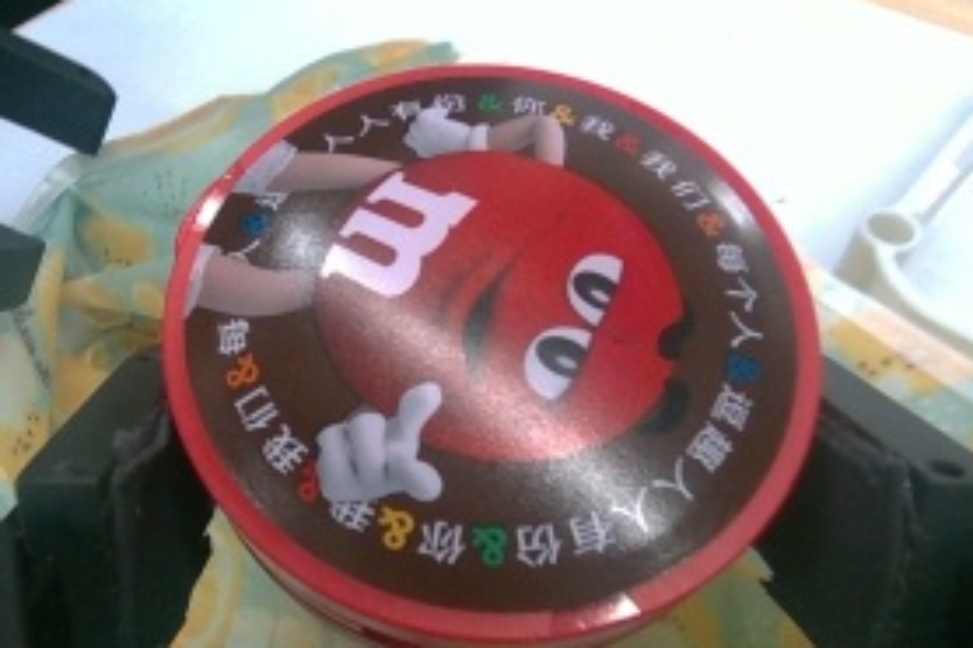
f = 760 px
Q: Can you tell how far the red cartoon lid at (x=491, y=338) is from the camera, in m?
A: 0.063 m
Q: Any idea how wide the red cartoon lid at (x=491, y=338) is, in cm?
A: 5.3 cm
